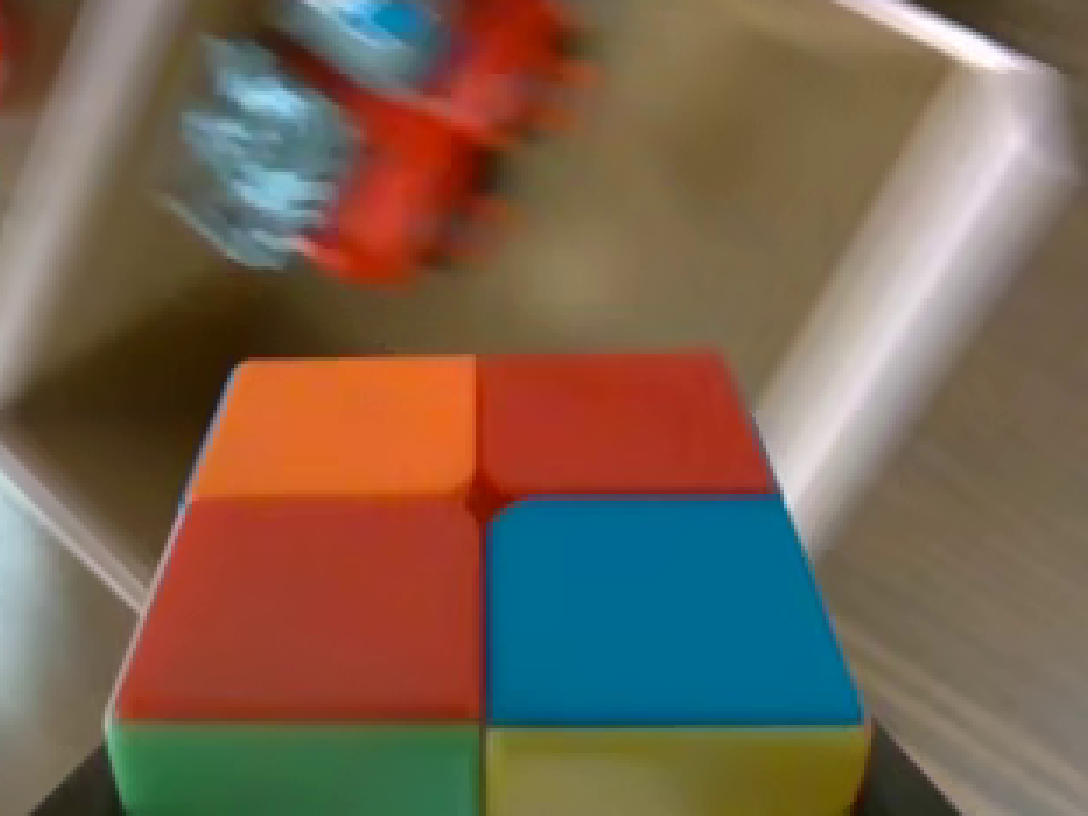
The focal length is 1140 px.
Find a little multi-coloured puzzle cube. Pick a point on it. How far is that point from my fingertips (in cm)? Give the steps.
Where the fingertips would meet: at (438, 780), depth ≈ 9.5 cm
Little multi-coloured puzzle cube: at (488, 681), depth ≈ 7.4 cm
Forward = object depth − fingertip depth = 7.4 − 9.5 = -2.1 cm
Right of the fingertips ≈ 0.3 cm
Down from the fingertips ≈ -1.4 cm
Straight-line distance = √(forward² + right² + down²) = √((-2.1)² + 0.3² + (-1.4)²) = 2.5 cm
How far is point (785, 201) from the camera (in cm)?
29.3
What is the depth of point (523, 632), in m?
0.077
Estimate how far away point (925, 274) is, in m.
0.188
